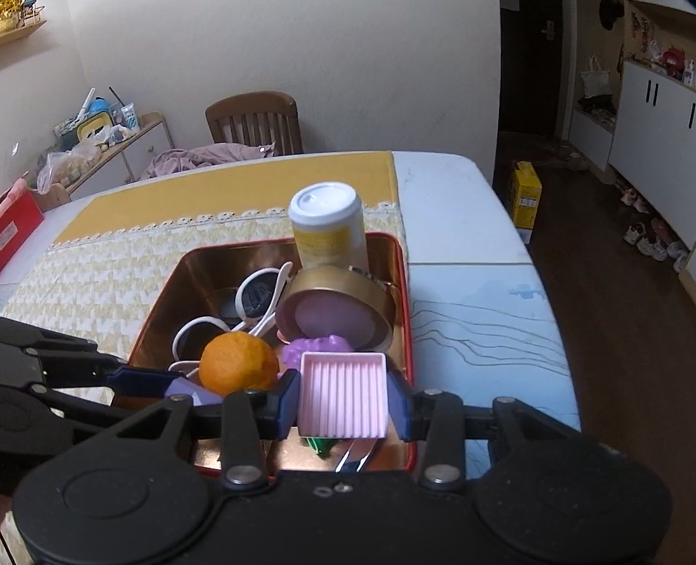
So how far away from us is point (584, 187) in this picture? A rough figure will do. Estimated at 185 cm.
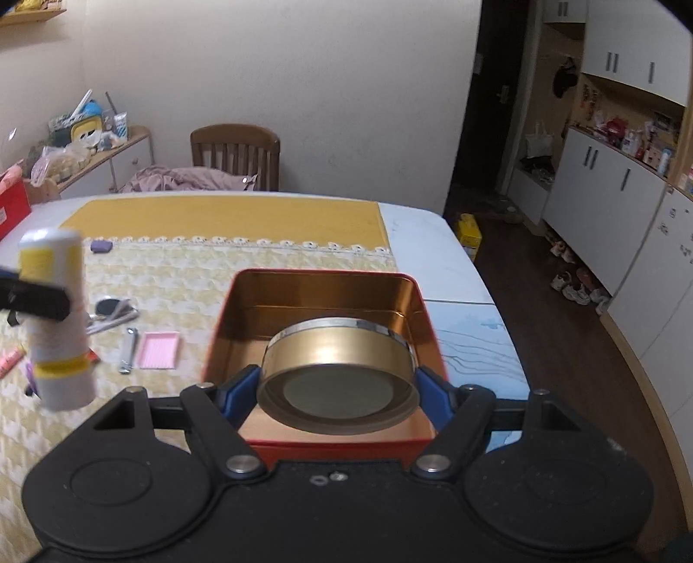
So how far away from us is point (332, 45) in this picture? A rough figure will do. Estimated at 91 cm.
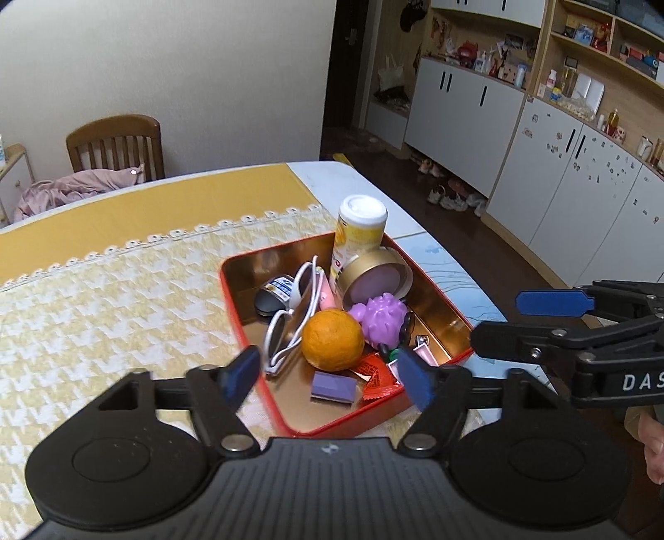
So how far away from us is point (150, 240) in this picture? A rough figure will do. Estimated at 38 cm.
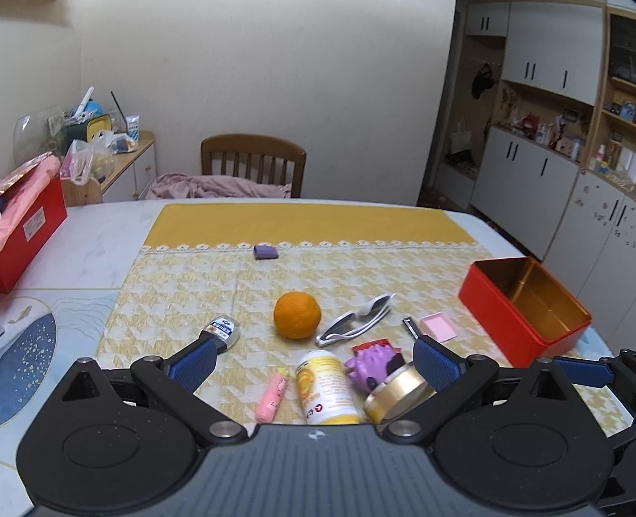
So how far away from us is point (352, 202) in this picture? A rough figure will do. Estimated at 72 cm.
